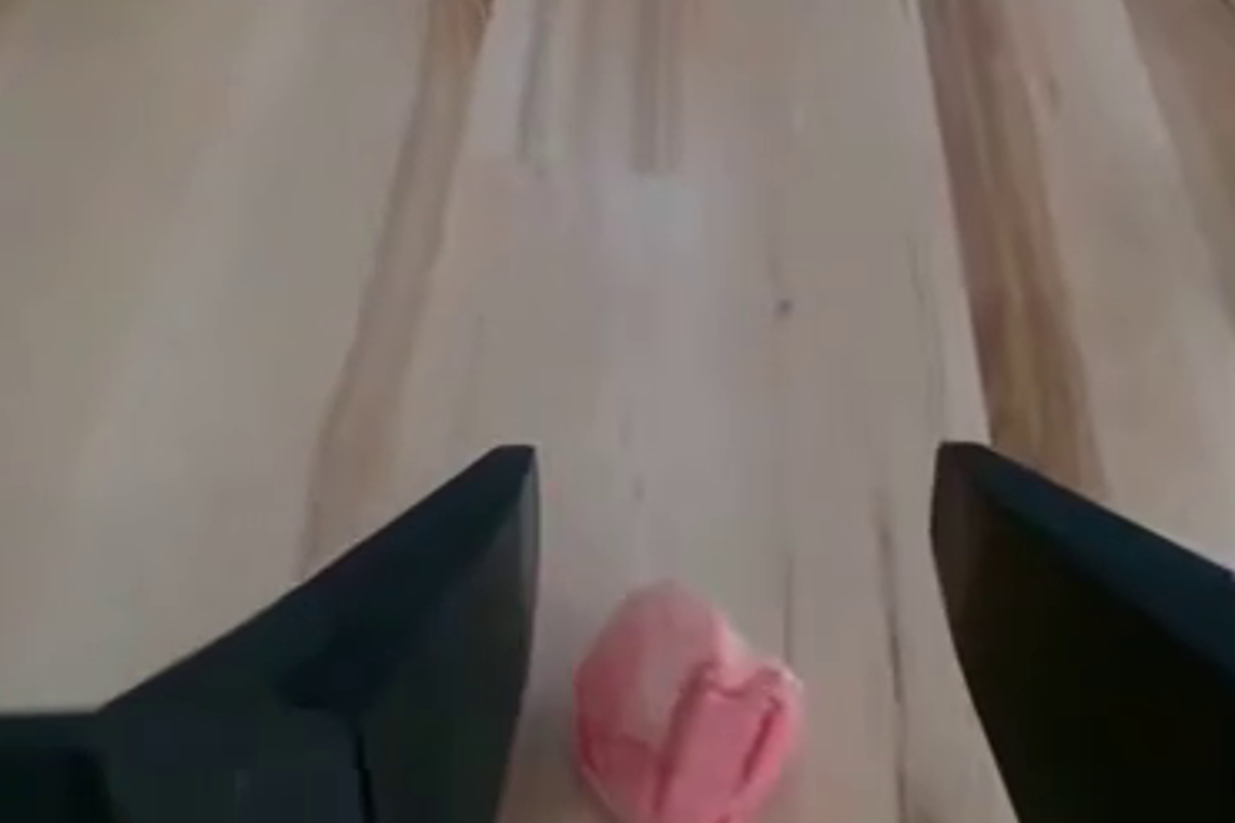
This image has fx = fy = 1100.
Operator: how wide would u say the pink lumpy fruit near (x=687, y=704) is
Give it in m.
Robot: 0.025 metres
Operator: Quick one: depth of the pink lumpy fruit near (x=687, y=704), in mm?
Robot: 119 millimetres
